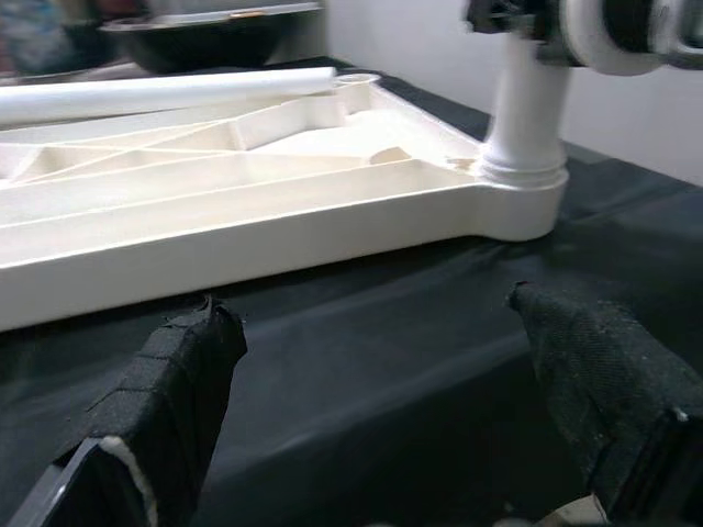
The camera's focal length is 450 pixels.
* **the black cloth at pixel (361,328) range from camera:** 0.224 m.
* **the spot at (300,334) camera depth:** 0.221 m.
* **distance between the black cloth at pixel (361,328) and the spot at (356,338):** 0.007 m.
